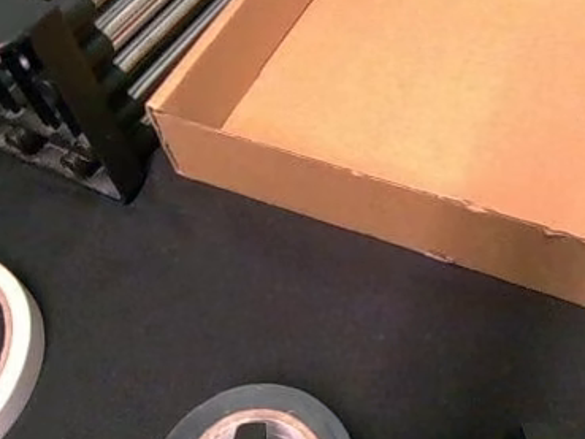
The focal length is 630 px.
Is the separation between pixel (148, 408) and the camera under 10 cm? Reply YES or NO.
NO.
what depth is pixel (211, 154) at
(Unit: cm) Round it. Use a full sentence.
Pixel (211, 154) lies at roughly 25 cm from the camera.
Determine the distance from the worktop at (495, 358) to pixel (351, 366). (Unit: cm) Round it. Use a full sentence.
The direct distance between the worktop at (495, 358) and pixel (351, 366) works out to 5 cm.
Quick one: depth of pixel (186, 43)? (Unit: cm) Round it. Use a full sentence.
Pixel (186, 43) is at a depth of 28 cm.
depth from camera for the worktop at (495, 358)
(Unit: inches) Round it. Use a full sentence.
The z-distance from the camera to the worktop at (495, 358) is 8 in.
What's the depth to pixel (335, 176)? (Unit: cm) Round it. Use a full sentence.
Looking through the camera, pixel (335, 176) is about 22 cm away.
